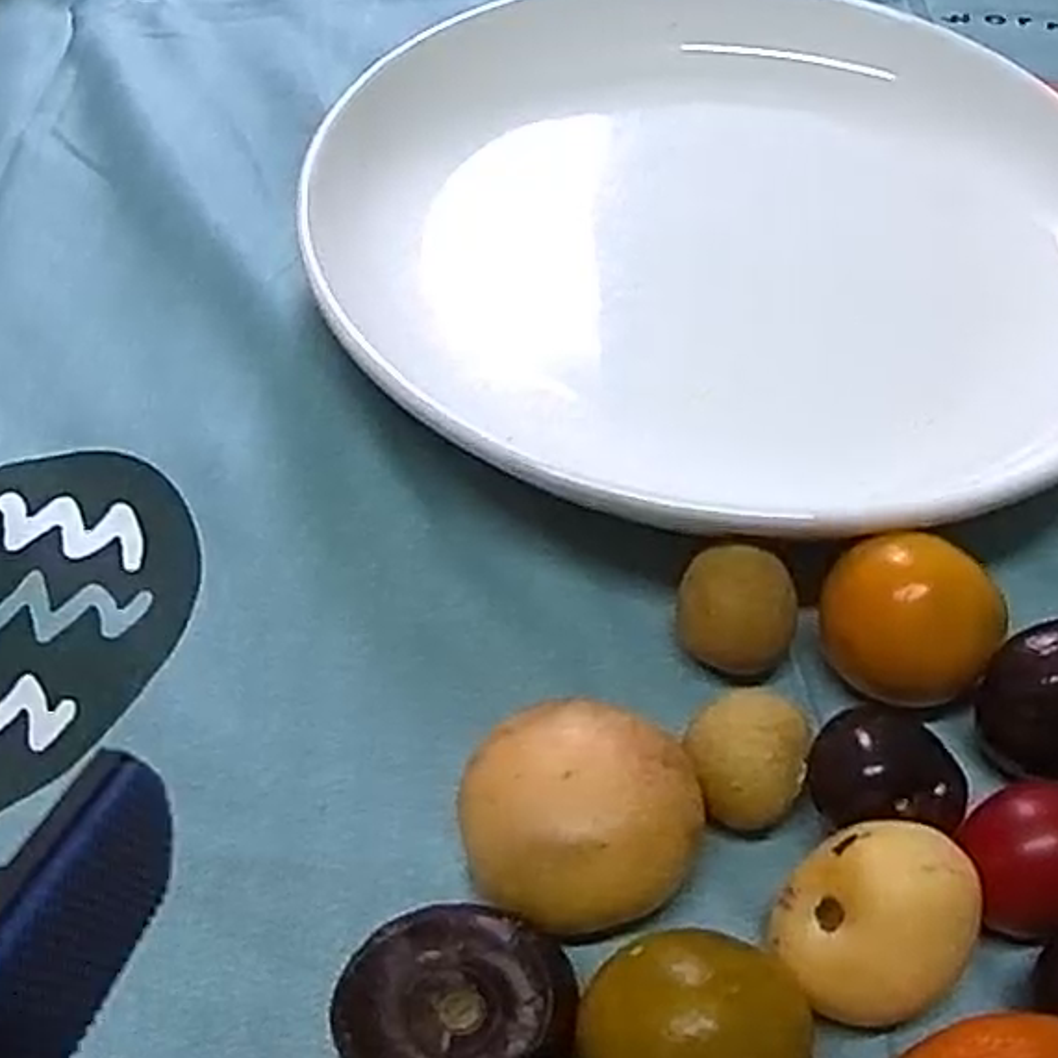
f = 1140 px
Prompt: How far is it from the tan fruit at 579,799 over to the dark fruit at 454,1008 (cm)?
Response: Somewhere around 4 centimeters.

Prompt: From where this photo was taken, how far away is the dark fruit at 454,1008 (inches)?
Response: Approximately 7 inches.

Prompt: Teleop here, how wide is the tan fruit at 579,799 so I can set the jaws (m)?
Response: roughly 0.04 meters

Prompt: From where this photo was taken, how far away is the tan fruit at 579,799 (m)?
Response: 0.19 meters or so.

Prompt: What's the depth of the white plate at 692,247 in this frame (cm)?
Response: Somewhere near 34 centimeters.

